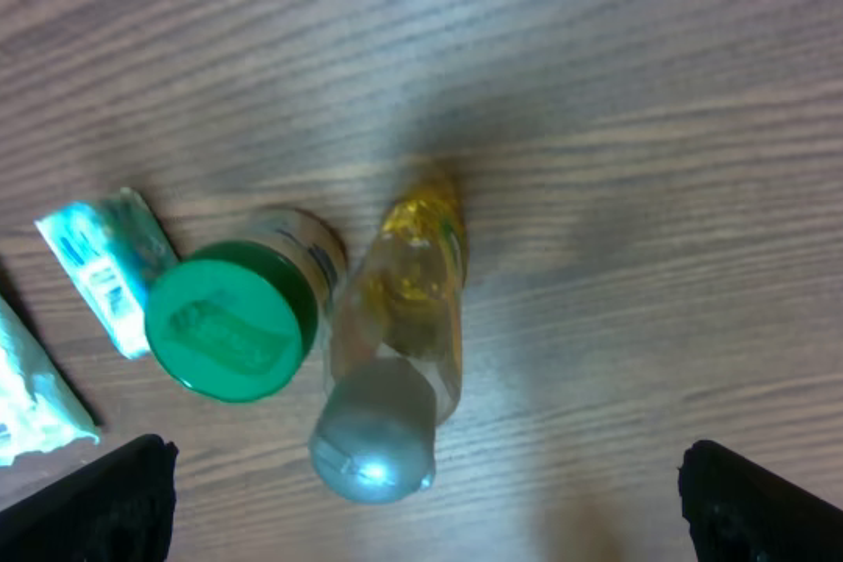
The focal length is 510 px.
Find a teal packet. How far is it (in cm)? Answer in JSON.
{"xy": [103, 233], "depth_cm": 23.0}
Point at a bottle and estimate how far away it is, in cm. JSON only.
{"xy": [394, 350], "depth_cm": 13.9}
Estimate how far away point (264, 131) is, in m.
0.254
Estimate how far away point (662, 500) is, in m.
0.328
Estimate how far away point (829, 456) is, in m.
0.309
